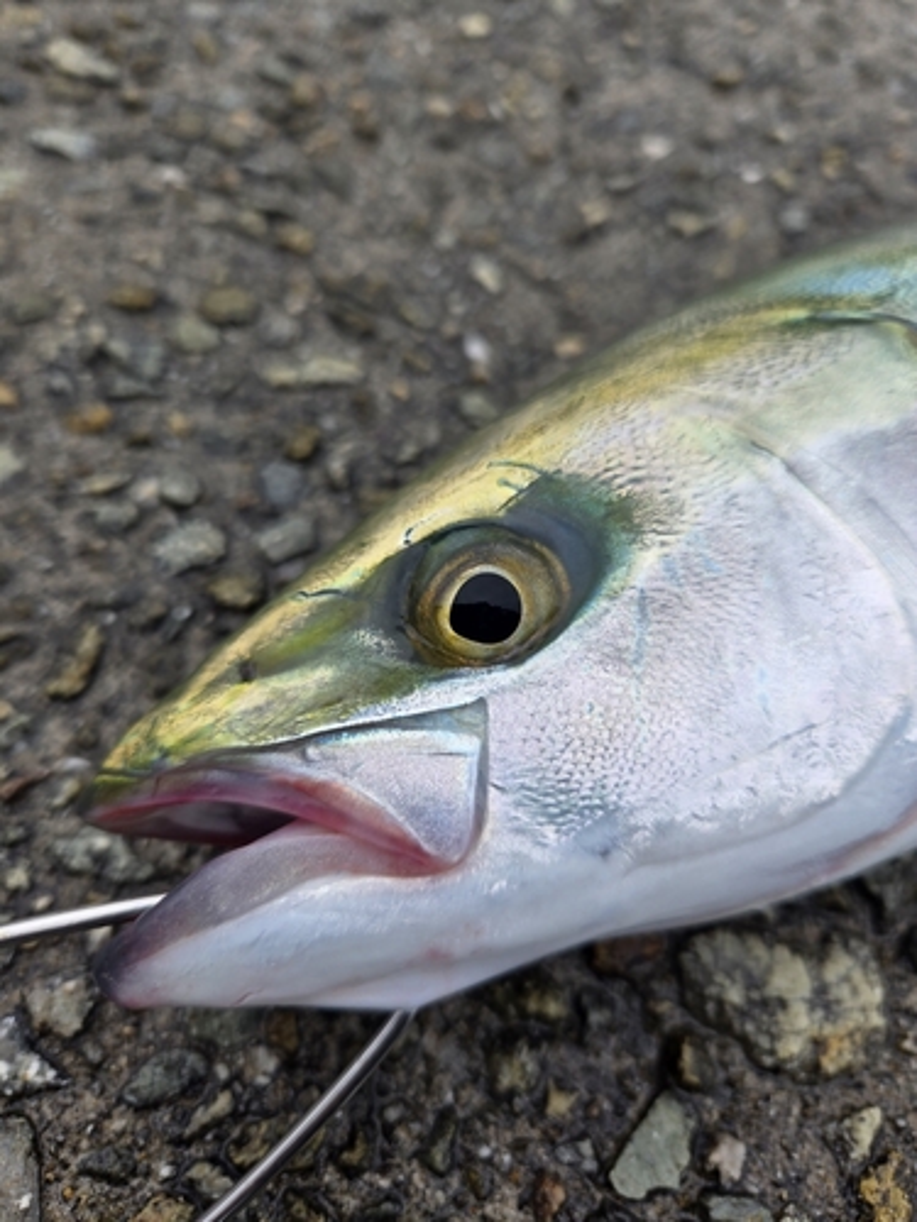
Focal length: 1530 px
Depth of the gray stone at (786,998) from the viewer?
about 18.3 centimetres
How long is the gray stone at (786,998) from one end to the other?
about 2.5 centimetres
